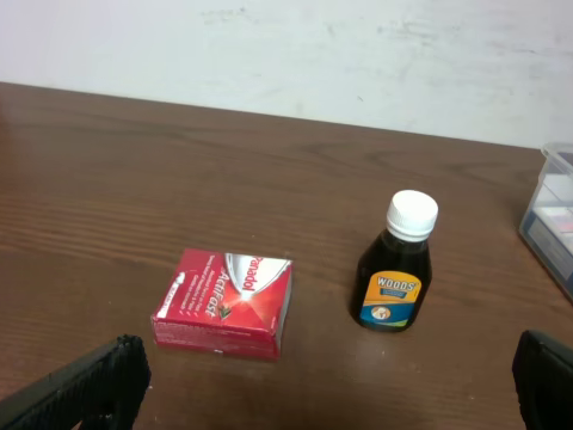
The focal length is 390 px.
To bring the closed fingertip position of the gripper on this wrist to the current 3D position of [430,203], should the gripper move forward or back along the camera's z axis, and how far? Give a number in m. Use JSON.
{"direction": "forward", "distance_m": 0.145}

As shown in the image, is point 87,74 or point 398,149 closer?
point 398,149

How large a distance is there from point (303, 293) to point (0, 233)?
0.28 metres

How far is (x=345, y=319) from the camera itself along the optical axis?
0.30 m

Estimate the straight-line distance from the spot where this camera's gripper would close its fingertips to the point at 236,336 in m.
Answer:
0.18

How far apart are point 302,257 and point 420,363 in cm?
13.7

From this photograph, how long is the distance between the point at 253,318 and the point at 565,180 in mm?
299

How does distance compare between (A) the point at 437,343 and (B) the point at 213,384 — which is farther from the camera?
(A) the point at 437,343

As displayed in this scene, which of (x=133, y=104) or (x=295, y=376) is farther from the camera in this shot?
(x=133, y=104)

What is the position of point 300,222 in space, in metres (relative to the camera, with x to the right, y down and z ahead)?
(0.015, 0.008, 0.400)

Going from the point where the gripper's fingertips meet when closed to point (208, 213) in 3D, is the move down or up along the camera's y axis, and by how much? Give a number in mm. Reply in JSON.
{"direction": "up", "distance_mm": 36}

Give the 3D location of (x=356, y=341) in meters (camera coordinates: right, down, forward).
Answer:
(0.053, 0.095, 0.287)

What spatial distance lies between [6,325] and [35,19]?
49.1cm

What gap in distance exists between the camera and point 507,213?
43.1 cm

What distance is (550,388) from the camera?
7.5 cm

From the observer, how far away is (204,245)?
1.201 feet

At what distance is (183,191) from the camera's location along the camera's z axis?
0.43m

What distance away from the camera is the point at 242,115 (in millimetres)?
609

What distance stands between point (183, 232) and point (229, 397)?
0.17 metres

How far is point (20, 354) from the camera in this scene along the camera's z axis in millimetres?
273

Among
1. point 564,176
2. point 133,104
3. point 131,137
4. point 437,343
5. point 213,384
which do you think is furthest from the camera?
point 133,104

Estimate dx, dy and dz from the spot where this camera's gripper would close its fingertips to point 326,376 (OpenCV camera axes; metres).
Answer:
(0.020, 0.077, 0.169)

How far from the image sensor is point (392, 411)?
0.24 metres

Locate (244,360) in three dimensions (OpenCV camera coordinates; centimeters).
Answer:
(-2.9, 10.1, 27.3)

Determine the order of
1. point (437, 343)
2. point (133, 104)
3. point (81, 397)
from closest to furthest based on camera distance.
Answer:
point (81, 397)
point (437, 343)
point (133, 104)

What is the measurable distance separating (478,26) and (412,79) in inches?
4.14

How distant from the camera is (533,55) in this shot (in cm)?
49.8
